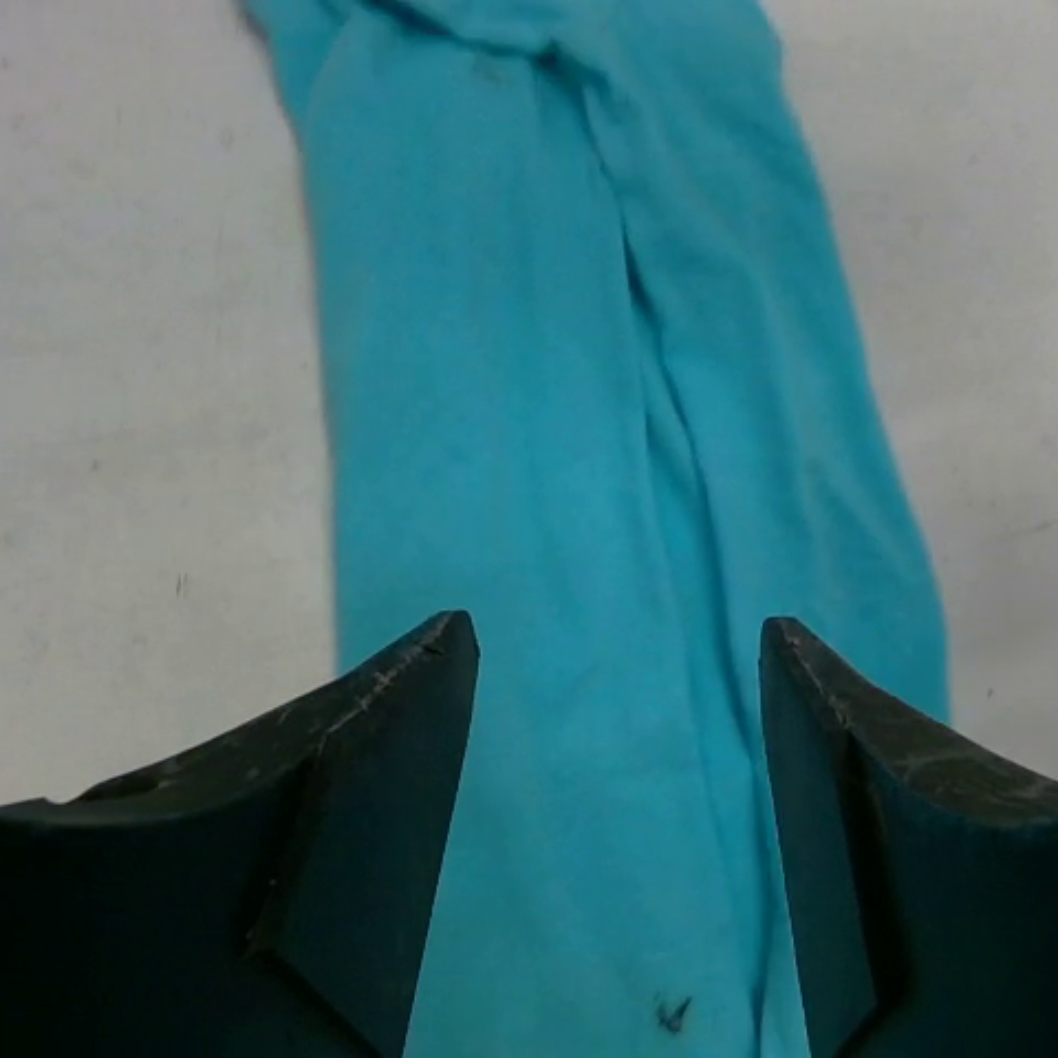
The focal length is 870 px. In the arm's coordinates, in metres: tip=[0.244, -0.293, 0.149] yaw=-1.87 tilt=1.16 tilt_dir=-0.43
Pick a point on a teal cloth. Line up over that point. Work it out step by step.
Teal cloth: pixel (574, 444)
Spot straight below the gripper: (514, 694)
Offset right in the image: about 0.016 m
Offset up in the image: about 0.083 m
Image right, in the arm's axes = (cos(yaw), sin(yaw)) = (cos(-1.87), sin(-1.87)) = (-0.295, -0.956)
Image up, in the arm's axes = (-sin(yaw), cos(yaw)) = (0.956, -0.295)
Move = offset right * image right + offset up * image up = 0.016 * (-0.295, -0.956) + 0.083 * (0.956, -0.295) = (0.075, -0.040) m
New position = tip + move = (0.244, -0.293) + (0.075, -0.040) = (0.319, -0.333) m
Length of the move = sqrt(0.075^2 + (-0.040)^2) = 0.085 m
Lined up before the move (within 0.02 m)? 0.085 >= 0.02, so no
